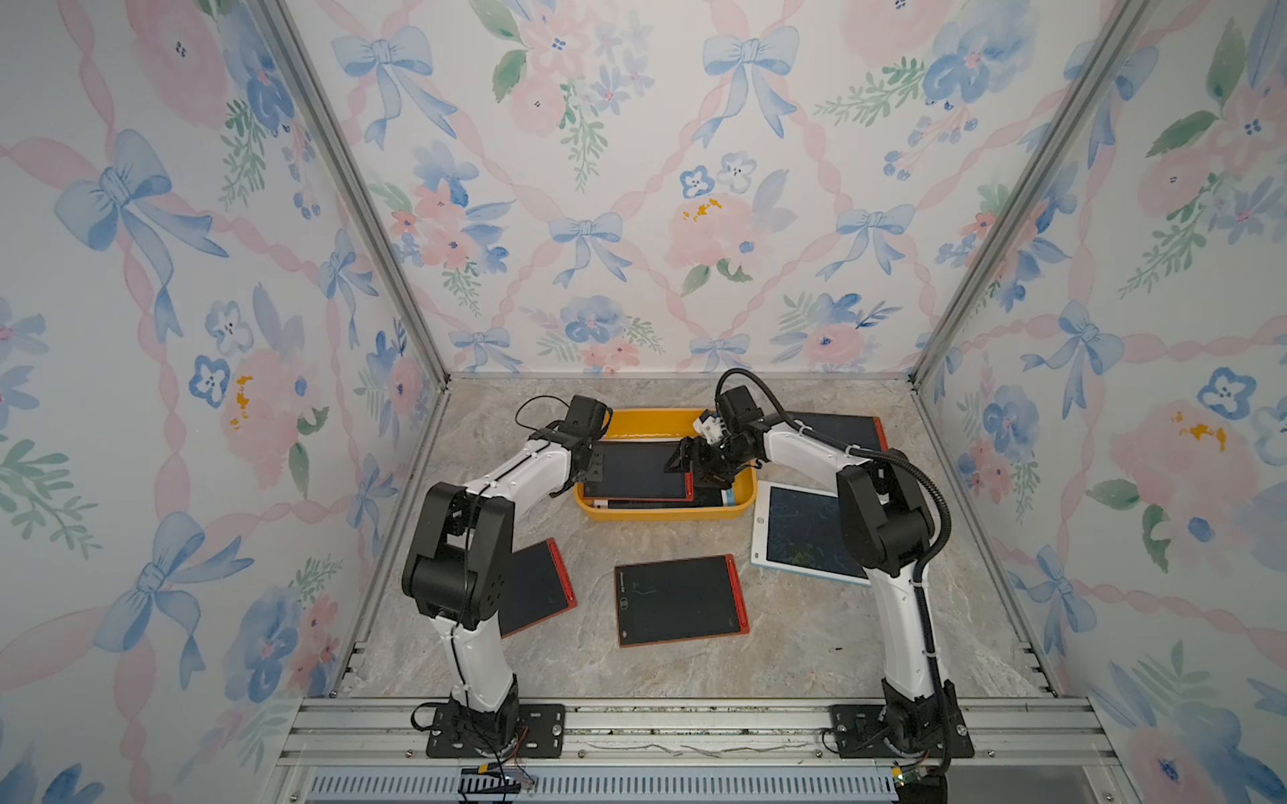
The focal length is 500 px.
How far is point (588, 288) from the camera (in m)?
1.073
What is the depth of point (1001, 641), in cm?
84.7
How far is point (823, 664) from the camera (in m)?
0.820
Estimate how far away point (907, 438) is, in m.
1.116
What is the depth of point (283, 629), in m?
0.731
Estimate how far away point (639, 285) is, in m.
1.066
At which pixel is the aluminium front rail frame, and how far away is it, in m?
(615, 753), 0.744 m
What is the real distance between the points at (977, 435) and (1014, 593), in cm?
32.0
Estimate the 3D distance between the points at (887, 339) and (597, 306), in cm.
68.1
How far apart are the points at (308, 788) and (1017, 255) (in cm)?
146.9
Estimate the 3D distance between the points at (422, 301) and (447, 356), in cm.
15.8
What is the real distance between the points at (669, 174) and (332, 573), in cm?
91.0
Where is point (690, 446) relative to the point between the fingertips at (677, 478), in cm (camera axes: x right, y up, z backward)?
2.2, 6.7, 6.1
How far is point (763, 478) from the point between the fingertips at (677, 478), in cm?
18.8
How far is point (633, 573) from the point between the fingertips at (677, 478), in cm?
20.4
